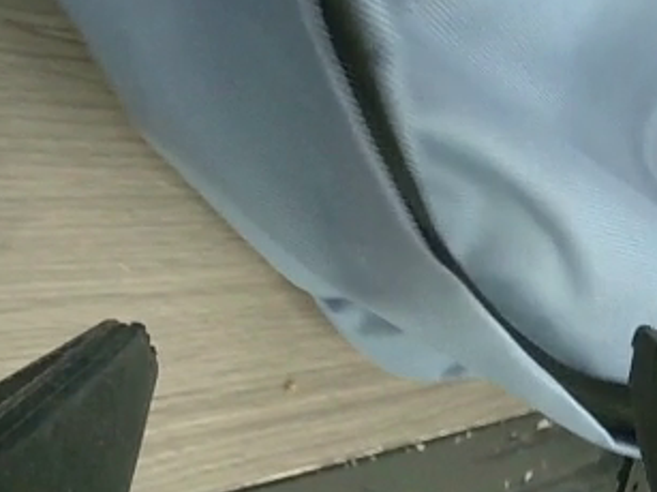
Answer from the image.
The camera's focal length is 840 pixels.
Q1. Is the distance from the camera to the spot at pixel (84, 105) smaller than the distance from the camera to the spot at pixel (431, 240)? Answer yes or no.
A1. No

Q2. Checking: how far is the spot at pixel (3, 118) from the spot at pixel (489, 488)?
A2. About 283 mm

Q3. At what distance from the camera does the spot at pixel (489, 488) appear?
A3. About 393 mm

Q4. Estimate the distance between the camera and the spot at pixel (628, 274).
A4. About 204 mm

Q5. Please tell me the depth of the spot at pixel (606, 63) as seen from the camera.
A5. About 229 mm

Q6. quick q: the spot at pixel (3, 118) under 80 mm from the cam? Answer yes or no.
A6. No

